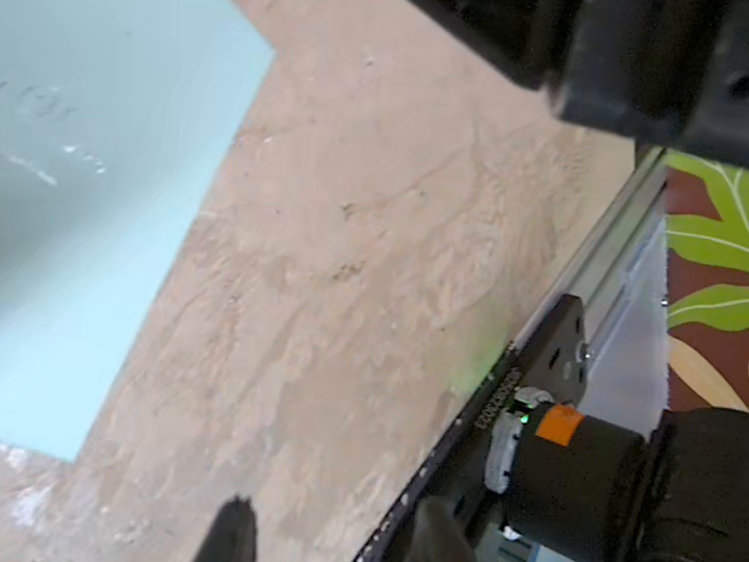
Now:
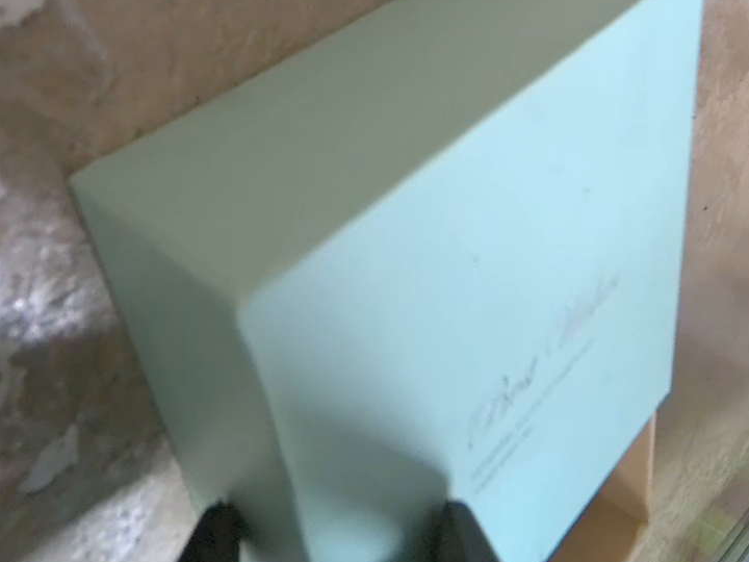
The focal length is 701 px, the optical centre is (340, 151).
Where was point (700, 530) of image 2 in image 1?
[548, 223]
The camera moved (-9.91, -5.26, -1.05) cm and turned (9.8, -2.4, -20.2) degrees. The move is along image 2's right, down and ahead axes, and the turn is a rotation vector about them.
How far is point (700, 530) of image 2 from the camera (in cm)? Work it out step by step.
Same point in image 1: (548, 223)
Lens distortion: small, but non-square pixels can throw off triangulation
Depth: about 39.2 cm
